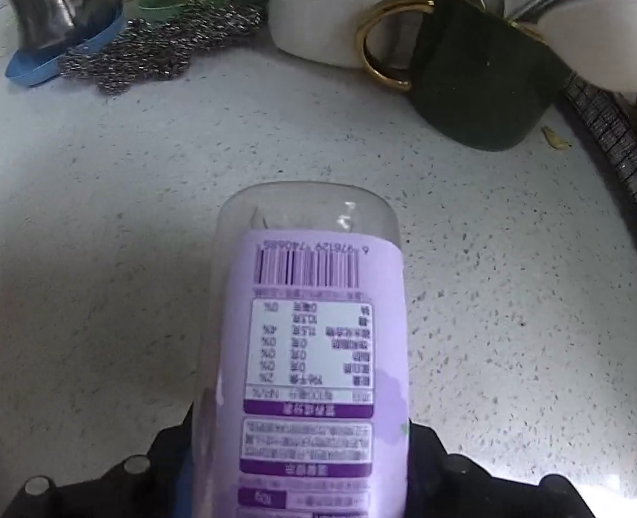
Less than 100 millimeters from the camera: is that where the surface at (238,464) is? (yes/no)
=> yes
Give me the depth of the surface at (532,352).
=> 16.1 centimeters
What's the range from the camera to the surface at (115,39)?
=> 19.8 centimeters
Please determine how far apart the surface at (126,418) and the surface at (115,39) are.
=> 25.9 centimeters
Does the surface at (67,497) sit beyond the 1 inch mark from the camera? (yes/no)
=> yes
